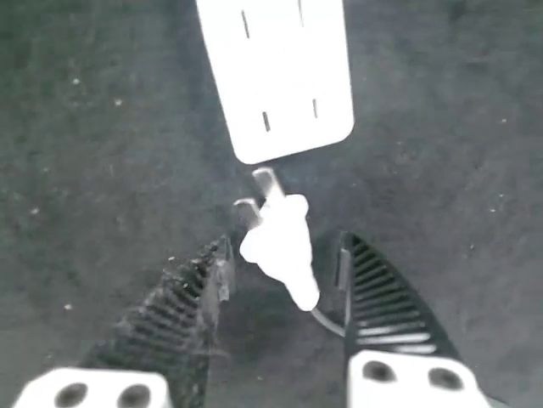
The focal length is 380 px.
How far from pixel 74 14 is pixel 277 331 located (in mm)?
118

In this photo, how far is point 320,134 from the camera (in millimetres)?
94

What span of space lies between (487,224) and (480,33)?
67mm

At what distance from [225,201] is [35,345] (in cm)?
8.0

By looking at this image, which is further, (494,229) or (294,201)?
(494,229)

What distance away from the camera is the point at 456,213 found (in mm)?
135

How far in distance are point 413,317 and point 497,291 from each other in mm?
89

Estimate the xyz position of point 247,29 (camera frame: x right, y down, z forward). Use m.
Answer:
(-0.004, -0.035, 0.081)

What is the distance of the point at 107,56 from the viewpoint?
0.316 feet

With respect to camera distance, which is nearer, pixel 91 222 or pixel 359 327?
pixel 359 327

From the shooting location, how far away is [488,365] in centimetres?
17.8

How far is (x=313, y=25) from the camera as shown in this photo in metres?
0.083

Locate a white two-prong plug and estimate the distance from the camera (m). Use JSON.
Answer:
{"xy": [276, 234], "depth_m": 0.118}

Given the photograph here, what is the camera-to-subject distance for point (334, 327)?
0.487ft

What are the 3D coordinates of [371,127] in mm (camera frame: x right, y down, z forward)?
(31, -21, 116)

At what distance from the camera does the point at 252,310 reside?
5.41 inches

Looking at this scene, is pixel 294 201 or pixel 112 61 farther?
pixel 294 201

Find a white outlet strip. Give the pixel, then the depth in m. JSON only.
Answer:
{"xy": [280, 69], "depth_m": 0.085}

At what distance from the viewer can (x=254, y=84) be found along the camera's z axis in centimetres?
8.6
